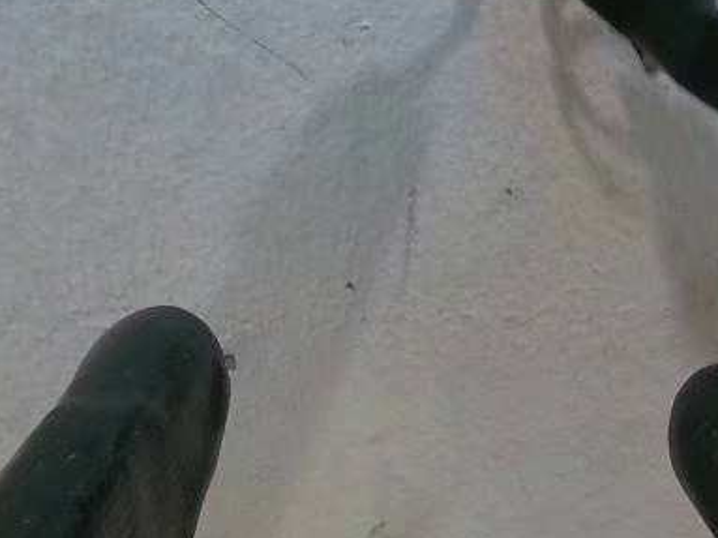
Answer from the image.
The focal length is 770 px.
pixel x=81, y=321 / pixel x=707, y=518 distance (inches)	6.3
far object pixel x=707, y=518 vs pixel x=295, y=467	pixel x=295, y=467
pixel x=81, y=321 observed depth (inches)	8.0
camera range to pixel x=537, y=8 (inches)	7.4
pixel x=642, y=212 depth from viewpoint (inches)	8.3
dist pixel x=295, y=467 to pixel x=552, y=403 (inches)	3.2
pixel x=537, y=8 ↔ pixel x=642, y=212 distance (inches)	2.5
